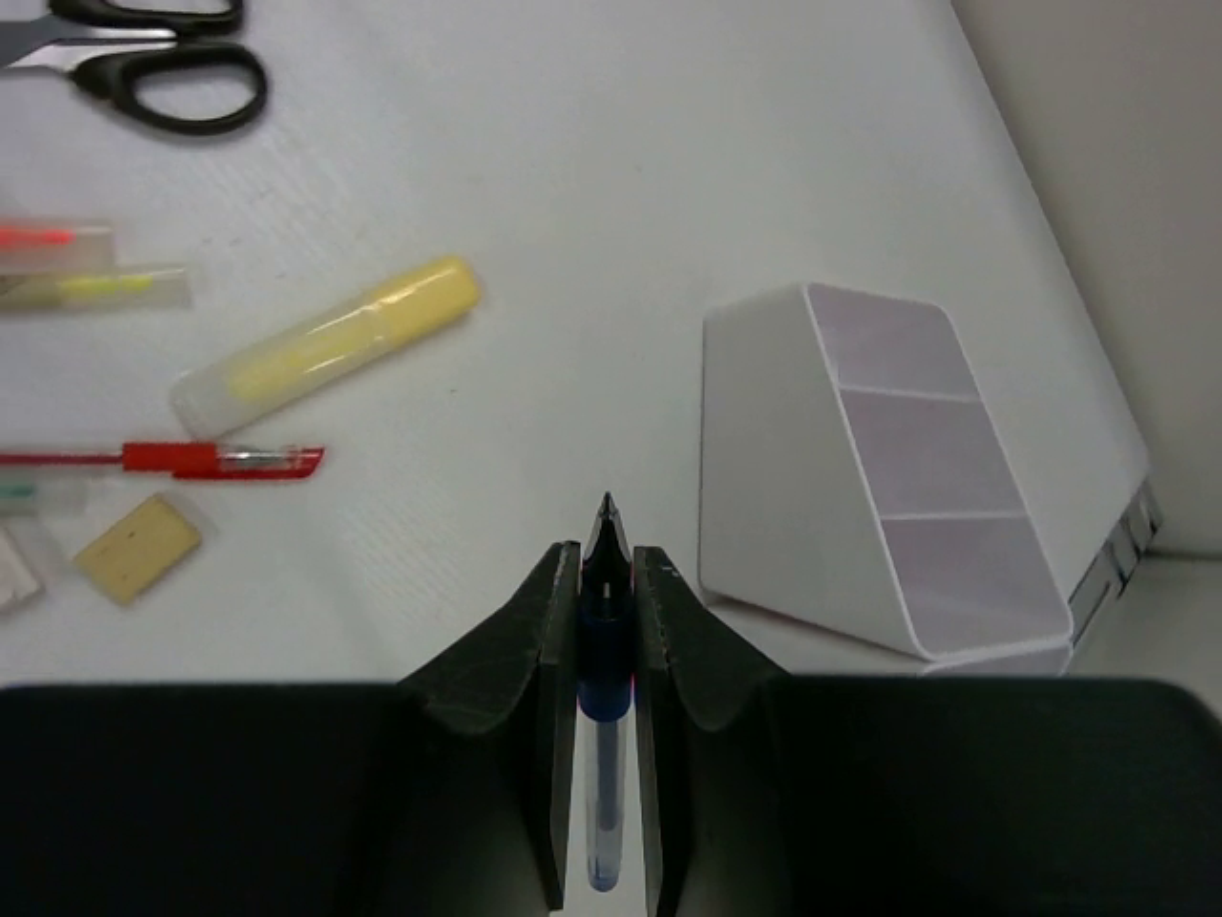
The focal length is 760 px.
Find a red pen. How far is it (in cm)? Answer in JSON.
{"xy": [180, 459], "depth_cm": 26.0}
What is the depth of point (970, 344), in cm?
47.4
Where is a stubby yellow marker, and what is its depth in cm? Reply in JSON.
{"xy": [159, 285], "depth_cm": 26.2}
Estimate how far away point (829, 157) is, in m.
0.41
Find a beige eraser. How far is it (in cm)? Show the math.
Pixel: (149, 539)
Endpoints: (118, 523), (161, 577)
Size in the image = sqrt((161 - 118)^2 + (577 - 523)^2) = 69 px
Real size: about 2.2 cm
Depth = focal length * real size / size in the image = 760 * 2.2 / 69 = 24.2 cm
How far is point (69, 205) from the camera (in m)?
0.25
